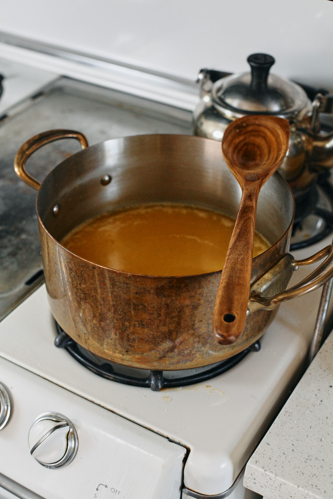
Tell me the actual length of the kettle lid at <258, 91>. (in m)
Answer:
0.111 metres
